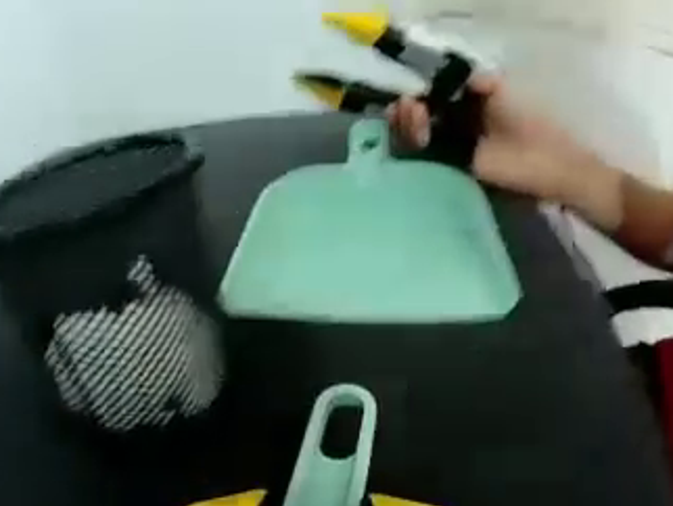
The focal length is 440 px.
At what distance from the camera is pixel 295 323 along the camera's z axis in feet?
0.697

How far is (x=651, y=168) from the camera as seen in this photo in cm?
60.5

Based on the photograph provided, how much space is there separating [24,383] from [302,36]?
0.576 metres

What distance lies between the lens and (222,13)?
58.2cm

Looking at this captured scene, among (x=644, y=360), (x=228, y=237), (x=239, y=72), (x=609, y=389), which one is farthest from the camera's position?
(x=239, y=72)

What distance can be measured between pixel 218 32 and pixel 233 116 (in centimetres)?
13.8

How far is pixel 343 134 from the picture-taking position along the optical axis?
0.519 meters

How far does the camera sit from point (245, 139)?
53.4cm

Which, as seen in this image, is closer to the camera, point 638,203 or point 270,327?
point 270,327

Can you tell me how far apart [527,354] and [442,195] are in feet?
0.548

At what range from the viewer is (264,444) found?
14.9 centimetres

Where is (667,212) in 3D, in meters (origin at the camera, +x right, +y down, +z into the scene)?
(0.306, -0.046, 0.324)

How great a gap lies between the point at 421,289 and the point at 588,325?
91 millimetres

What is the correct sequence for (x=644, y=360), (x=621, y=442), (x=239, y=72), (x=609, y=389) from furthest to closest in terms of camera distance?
(x=239, y=72), (x=644, y=360), (x=609, y=389), (x=621, y=442)

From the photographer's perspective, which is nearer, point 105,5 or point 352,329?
point 352,329

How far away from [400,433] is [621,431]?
0.091m

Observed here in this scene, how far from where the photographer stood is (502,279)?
236 mm

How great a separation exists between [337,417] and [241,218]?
20.1 centimetres

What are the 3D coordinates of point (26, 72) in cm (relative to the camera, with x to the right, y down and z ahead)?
(-52.8, -33.0, 58.1)

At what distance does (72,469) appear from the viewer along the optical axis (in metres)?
0.135

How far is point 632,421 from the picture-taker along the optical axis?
14.1 centimetres

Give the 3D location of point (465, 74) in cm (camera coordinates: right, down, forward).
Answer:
(11.1, -15.5, 34.9)

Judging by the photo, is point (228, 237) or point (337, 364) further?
point (228, 237)
